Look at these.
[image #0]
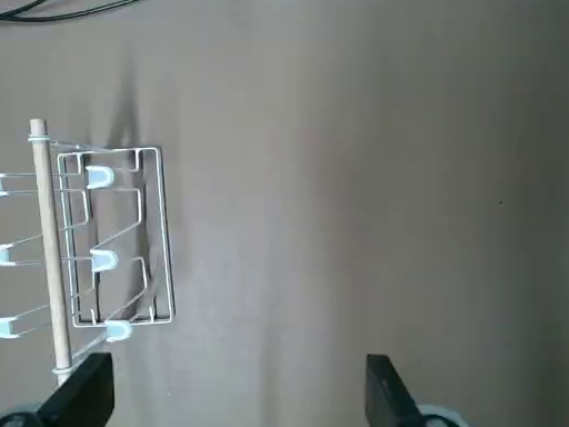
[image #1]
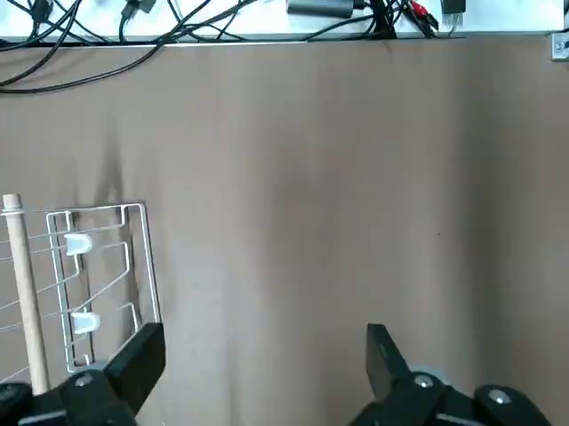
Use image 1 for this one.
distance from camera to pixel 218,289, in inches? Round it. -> Somewhere near 20 inches.
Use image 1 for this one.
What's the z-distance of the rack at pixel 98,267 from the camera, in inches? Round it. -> 20 inches or so.
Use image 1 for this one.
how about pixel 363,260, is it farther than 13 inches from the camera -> yep
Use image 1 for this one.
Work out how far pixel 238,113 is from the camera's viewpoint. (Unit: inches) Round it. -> It's 20 inches away.
